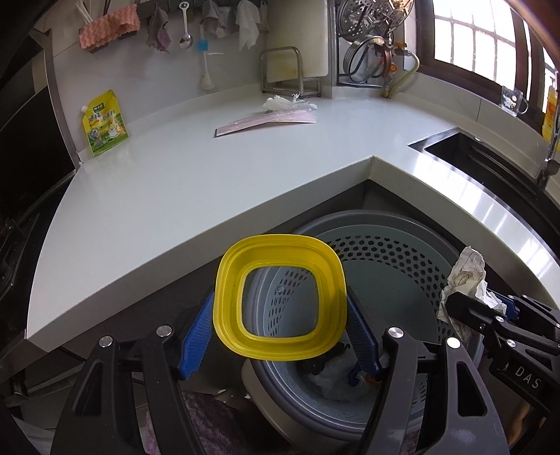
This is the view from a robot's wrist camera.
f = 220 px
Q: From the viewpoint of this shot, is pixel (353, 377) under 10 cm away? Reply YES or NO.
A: NO.
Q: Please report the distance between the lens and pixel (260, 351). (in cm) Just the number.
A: 10.4
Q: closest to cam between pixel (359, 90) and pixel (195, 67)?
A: pixel (195, 67)
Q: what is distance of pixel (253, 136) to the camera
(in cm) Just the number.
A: 31.1
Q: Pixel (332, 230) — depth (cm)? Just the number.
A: 27.2
